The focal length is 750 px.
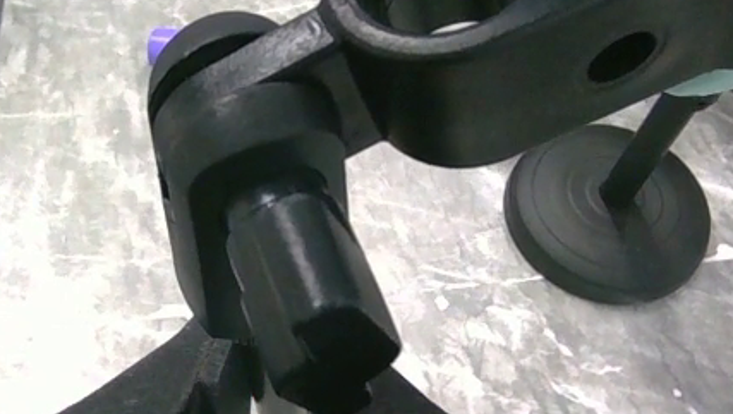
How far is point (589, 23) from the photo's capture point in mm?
64

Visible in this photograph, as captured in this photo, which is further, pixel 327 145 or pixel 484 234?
pixel 484 234

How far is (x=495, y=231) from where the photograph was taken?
16.60 inches

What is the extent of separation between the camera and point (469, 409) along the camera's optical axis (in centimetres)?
36.8

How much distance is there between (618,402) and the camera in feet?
1.230

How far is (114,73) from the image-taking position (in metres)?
0.466

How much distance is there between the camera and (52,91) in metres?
0.456

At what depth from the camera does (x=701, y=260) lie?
410 millimetres

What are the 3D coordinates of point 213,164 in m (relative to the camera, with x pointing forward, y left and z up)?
(0.069, 0.014, 0.004)

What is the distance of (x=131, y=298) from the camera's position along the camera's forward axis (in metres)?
0.386

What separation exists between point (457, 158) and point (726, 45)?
27mm

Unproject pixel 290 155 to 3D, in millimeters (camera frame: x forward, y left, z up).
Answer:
(69, 7, 5)

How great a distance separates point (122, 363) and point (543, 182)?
0.245 meters

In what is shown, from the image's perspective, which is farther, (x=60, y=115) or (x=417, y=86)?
(x=60, y=115)

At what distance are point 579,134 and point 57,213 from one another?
0.992ft

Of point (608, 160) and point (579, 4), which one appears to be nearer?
point (579, 4)

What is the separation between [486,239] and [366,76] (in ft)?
1.169

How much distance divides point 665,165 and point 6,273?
0.368 metres

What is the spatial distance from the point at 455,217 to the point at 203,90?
1.179 ft

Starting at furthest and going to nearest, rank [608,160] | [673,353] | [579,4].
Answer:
[608,160]
[673,353]
[579,4]

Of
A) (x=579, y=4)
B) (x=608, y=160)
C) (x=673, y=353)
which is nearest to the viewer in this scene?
(x=579, y=4)

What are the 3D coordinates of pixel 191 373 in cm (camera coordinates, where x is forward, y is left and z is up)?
(9.3, 2.2, -2.1)

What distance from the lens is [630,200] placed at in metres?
0.408
